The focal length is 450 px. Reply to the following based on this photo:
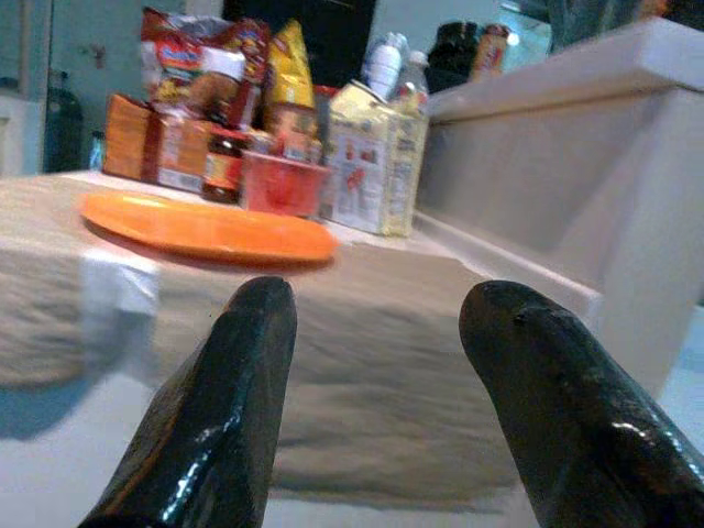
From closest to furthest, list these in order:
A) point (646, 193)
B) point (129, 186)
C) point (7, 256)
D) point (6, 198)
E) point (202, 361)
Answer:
point (202, 361) → point (7, 256) → point (646, 193) → point (6, 198) → point (129, 186)

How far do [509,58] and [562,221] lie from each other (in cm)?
42.0

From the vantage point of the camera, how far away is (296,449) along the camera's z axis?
1.119 ft

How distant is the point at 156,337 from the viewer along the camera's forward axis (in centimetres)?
29.6

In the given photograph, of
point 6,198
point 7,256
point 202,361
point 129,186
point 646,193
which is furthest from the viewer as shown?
point 129,186

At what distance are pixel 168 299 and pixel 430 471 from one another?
0.252m

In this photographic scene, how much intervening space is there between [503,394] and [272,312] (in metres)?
0.048

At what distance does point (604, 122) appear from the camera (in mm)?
384

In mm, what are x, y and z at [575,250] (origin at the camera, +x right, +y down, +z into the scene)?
(199, -8, 394)

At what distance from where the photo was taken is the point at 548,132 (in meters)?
0.461

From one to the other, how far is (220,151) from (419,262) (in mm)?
339

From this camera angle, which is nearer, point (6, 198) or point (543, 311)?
point (543, 311)

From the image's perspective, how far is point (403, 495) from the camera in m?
0.377

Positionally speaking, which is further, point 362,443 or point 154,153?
point 154,153

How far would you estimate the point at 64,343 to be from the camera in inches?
11.40

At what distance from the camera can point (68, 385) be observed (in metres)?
0.312

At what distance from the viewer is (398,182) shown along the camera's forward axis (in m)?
0.649

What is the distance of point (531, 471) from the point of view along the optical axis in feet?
0.251

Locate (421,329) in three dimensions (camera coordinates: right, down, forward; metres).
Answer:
(0.052, 0.053, 0.331)

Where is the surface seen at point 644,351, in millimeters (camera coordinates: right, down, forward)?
(247, 78, 373)

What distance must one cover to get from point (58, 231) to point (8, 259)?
0.188 feet

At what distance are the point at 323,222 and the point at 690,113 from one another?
0.464 metres
